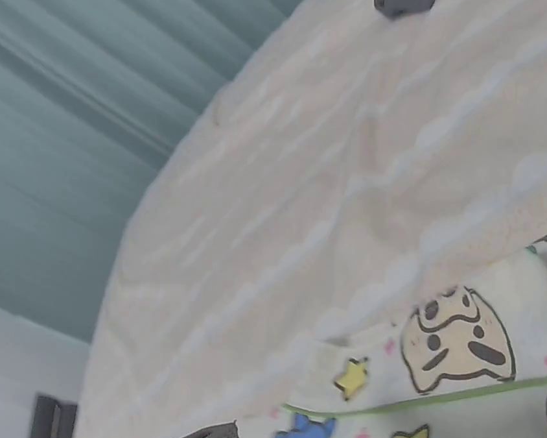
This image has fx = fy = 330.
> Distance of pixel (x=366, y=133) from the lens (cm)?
25.8
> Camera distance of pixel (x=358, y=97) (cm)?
30.6
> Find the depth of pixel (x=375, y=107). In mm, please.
269
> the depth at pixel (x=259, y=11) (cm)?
129.6
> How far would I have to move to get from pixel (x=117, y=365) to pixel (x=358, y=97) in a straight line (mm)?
626
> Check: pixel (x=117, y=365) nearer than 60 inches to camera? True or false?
true
